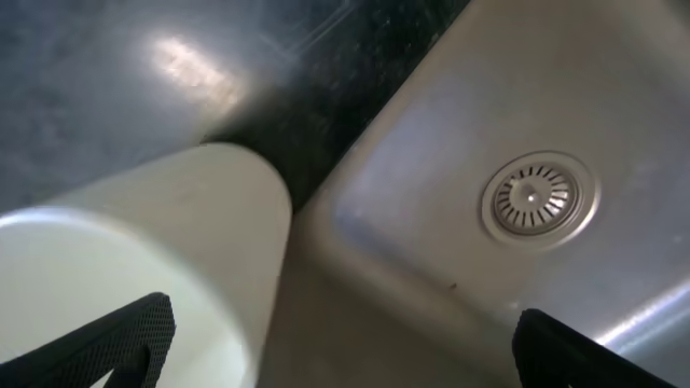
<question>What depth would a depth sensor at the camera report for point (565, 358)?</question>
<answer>~7.5 cm</answer>
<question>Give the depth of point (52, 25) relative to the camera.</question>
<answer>~14.9 cm</answer>
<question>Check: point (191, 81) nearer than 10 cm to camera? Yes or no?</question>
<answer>No</answer>
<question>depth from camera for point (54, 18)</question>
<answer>~14.7 cm</answer>
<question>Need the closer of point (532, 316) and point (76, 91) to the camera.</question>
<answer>Point (532, 316)</answer>
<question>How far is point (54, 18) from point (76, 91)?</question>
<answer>~3.0 cm</answer>
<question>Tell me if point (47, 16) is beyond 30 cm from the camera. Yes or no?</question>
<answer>No</answer>
